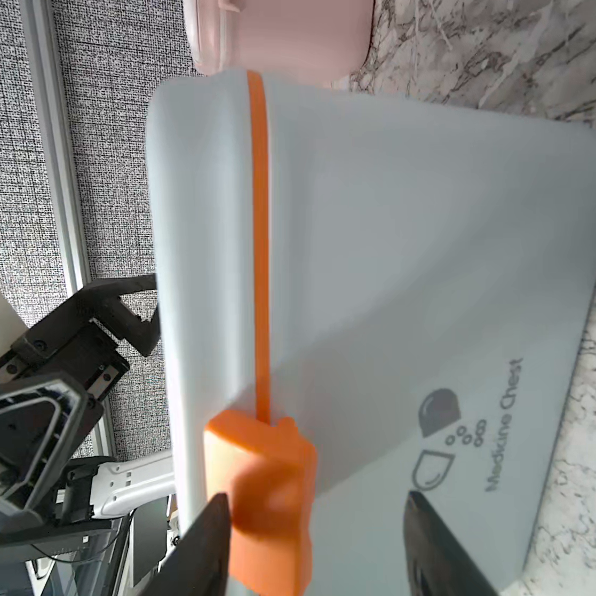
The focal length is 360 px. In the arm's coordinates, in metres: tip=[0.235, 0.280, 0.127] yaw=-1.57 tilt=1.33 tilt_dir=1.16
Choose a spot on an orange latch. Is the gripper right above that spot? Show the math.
Orange latch: pixel (263, 477)
Where the gripper would land: (321, 515)
Error right in the picture ≈ 0.003 m
Error up in the picture ≈ 0.013 m
Picture right, in the arm's axes = (cos(yaw), sin(yaw)) = (cos(-1.57), sin(-1.57)) = (0.001, -1.000)
Picture up, in the arm's axes = (-sin(yaw), cos(yaw)) = (1.000, 0.001)
Move = error right * picture right + error up * picture up = 0.003 * (0.001, -1.000) + 0.013 * (1.000, 0.001) = (0.013, -0.003) m
New position = tip + move = (0.235, 0.280) + (0.013, -0.003) = (0.248, 0.277) m
Length of the move = sqrt(0.013^2 + (-0.003)^2) = 0.013 m
Lined up (within 0.02 m)? 0.013 < 0.02, so yes
